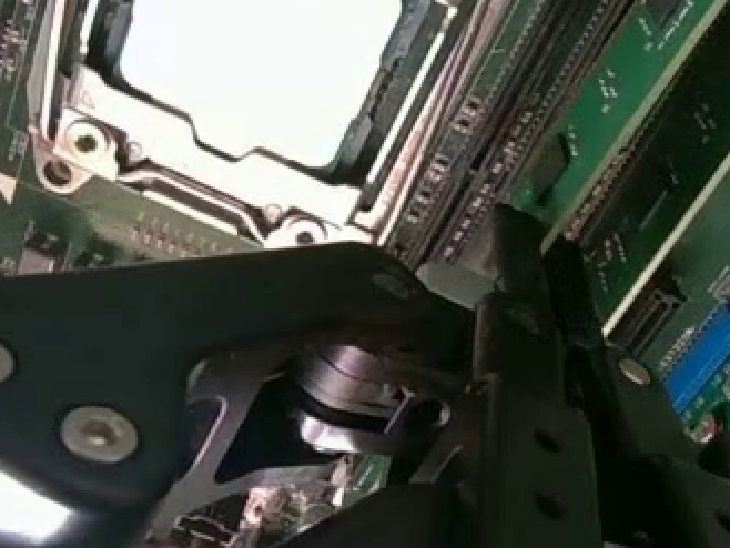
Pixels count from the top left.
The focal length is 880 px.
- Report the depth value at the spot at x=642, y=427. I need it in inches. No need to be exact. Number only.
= 4
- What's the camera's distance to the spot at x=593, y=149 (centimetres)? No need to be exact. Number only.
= 15
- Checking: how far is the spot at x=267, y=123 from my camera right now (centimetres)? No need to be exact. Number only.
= 17
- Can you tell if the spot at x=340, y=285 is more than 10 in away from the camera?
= No.
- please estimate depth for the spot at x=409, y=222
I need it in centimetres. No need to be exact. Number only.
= 18
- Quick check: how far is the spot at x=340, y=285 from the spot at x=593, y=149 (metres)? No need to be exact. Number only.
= 0.06
